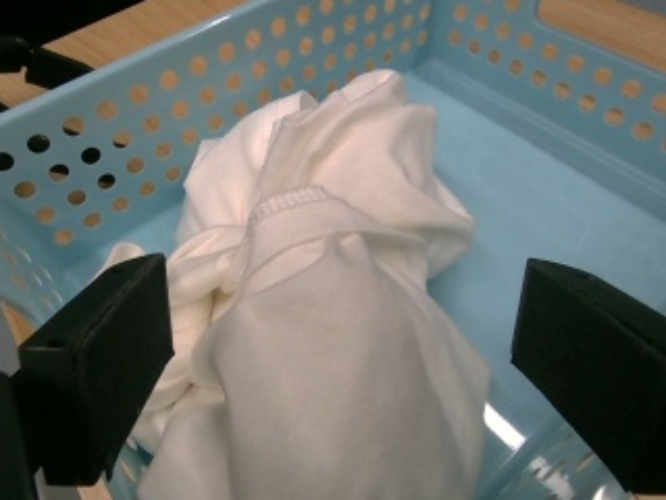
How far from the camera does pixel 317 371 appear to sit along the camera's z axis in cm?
10.4

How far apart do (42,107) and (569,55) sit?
0.249m

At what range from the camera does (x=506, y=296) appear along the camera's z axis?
207 millimetres

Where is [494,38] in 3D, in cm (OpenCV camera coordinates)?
(9.2, -12.1, 26.5)

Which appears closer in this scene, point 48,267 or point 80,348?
point 80,348

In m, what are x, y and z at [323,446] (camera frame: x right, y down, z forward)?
(-0.002, 0.043, 0.099)

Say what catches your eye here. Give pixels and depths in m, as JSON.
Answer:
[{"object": "white garment", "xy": [329, 313], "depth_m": 0.110}, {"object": "basket wall", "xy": [119, 126], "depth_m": 0.189}]

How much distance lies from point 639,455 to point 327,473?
0.186 feet

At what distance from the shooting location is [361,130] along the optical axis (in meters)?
0.170

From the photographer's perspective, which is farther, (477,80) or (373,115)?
(477,80)

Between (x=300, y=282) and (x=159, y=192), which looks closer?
(x=300, y=282)

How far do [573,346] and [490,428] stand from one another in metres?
0.106

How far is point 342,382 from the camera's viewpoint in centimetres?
10.5

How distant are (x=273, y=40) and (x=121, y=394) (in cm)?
18.9

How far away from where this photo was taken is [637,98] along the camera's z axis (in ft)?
0.746

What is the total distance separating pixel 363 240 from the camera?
13.2cm

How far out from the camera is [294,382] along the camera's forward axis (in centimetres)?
10.3

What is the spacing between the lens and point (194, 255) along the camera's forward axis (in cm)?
16.3
